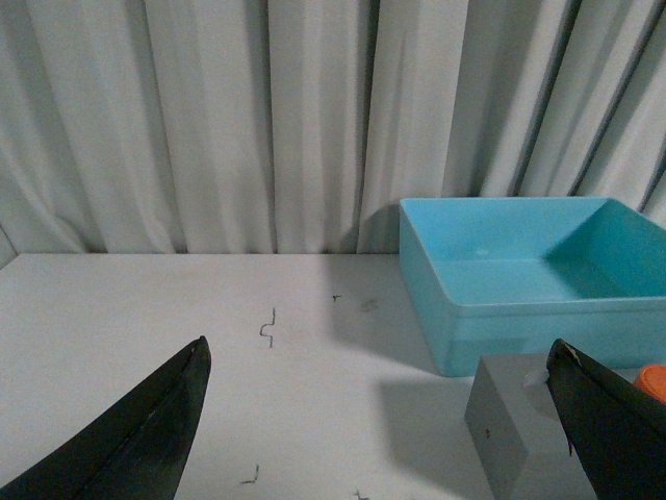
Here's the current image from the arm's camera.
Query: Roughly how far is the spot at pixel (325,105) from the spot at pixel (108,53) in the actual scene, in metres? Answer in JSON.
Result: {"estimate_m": 0.249}
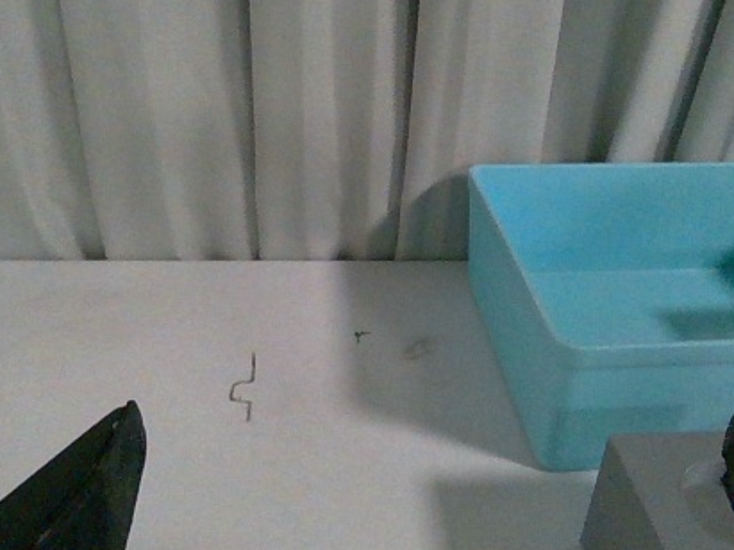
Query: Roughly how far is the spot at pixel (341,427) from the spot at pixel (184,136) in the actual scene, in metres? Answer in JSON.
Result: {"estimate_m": 0.259}
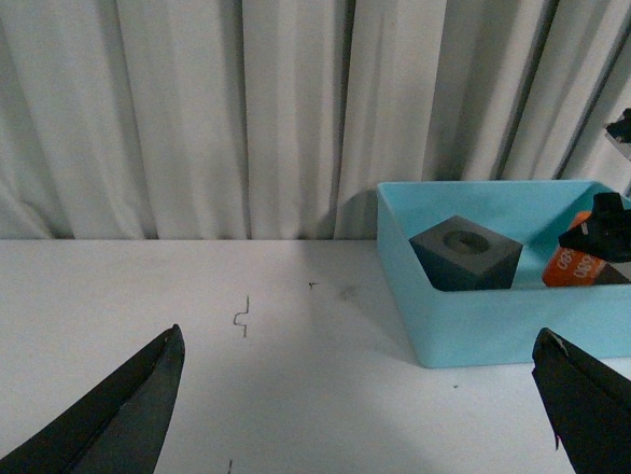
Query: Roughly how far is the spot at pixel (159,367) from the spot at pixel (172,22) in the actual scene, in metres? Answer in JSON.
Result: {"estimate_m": 0.465}
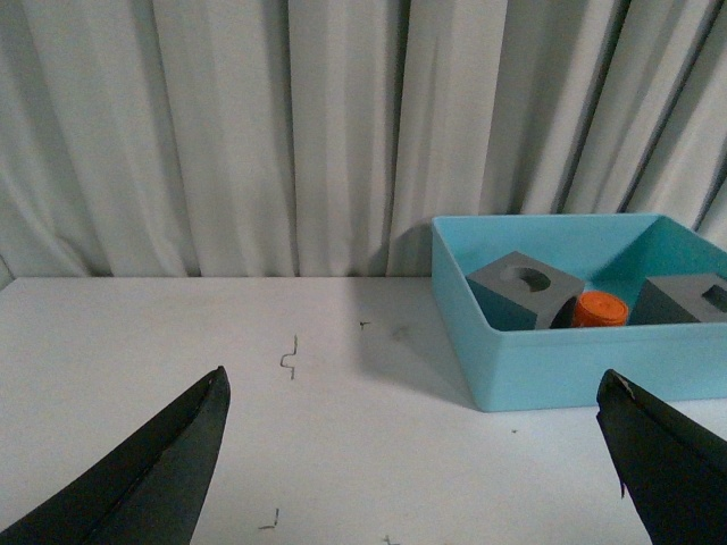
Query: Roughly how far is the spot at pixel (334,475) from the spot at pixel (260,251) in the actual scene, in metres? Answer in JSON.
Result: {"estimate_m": 0.326}
